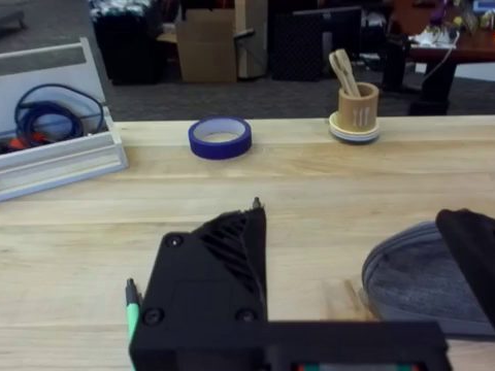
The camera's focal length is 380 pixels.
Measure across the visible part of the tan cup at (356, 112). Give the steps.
Physical size ≈ 7.8 cm
Endpoints: (355, 130), (359, 82)
Apparent size = √((359 − 355)² + (130 − 82)²) = 48 px
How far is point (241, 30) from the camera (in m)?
3.04
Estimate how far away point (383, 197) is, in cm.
47.8
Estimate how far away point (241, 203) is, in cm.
47.1
